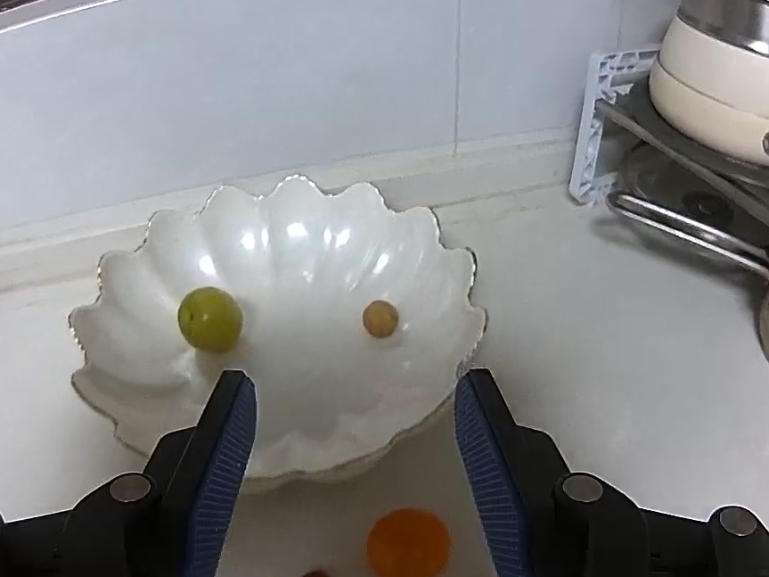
Input: If you removed whichever of the green round fruit at <211, 320> or the small tan fruit at <379, 318> is further left in the image, which would remain? Return JSON.
Output: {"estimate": "the small tan fruit"}
Input: Suppose the orange fruit at <407, 546> were placed in the small tan fruit at <379, 318>'s spot. Would it appear smaller in the camera image than it does now? Return JSON.
Output: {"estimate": "yes"}
Input: Trimming the picture strip by strip from its bottom, does the orange fruit at <407, 546> survive longer than the small tan fruit at <379, 318>? Return JSON.
Output: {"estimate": "no"}
Input: For a grab at the centre of this view, which way would the grab be too far relative to the green round fruit at <211, 320>, left or right? Return JSON.
Output: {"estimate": "right"}
Input: Making a collage where they overlap and the real depth order is kept, which of the small tan fruit at <379, 318> or the orange fruit at <407, 546> goes in front? Return JSON.
Output: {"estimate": "the orange fruit"}
